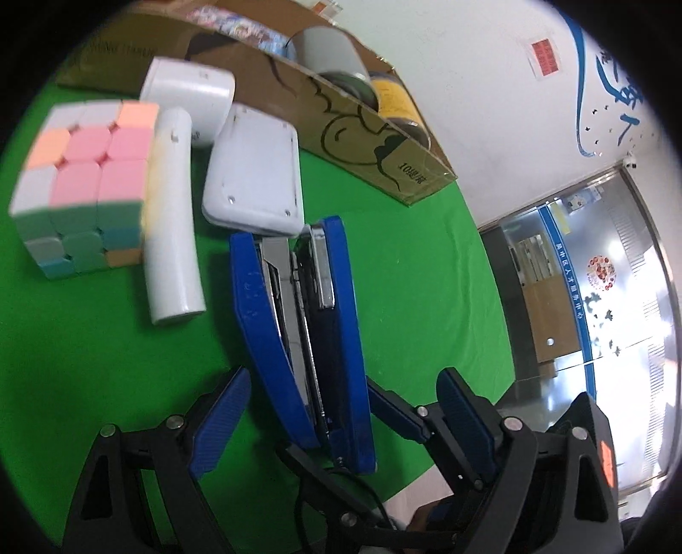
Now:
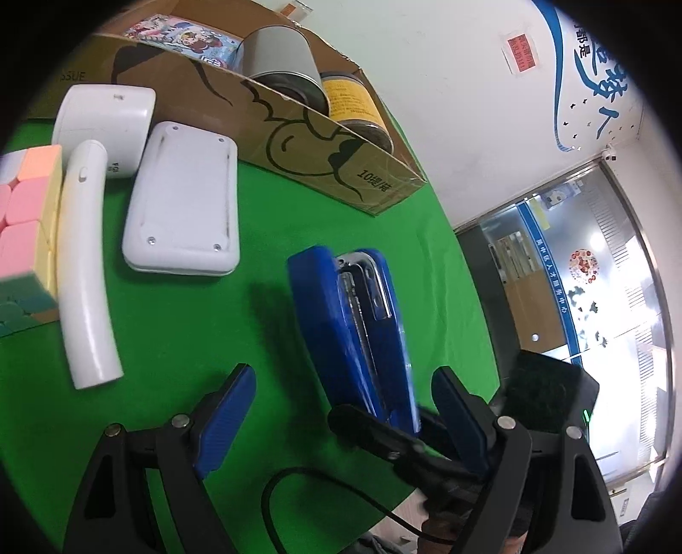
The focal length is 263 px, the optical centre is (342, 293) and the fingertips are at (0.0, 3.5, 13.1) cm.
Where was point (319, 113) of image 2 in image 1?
[371, 110]
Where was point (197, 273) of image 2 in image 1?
[269, 233]
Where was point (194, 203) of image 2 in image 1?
[267, 173]
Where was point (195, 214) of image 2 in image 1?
[268, 183]
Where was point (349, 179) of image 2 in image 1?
[390, 170]
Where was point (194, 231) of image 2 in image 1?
[267, 196]
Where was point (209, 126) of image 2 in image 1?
[273, 112]
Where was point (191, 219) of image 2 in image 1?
[265, 187]
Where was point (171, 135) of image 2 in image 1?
[242, 115]
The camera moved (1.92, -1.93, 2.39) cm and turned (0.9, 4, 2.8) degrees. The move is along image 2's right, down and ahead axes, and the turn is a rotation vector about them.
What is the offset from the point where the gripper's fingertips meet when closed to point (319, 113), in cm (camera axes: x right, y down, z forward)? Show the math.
In image 1: (371, 110)
Lens distortion: too large to triangulate
Depth ≈ 15.1 cm
Right of the camera ≈ -1.6 cm
Down from the camera ≈ -12.5 cm
From the fingertips = (right, down, depth) − fingertips = (-1.6, -12.5, 15.1) − (0.0, 3.5, 13.1) = (-1.6, -16.0, 2.0) cm
Is that point where the fingertips would close? no
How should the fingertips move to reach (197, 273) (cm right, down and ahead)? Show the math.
In image 1: (269, 233)
Lens distortion: too large to triangulate
Depth ≈ 11.6 cm
Right of the camera ≈ -7.2 cm
Down from the camera ≈ -1.0 cm
From the fingertips = (right, down, depth) − fingertips = (-7.2, -1.0, 11.6) − (0.0, 3.5, 13.1) = (-7.2, -4.5, -1.5) cm
Is that point where the fingertips would close? no
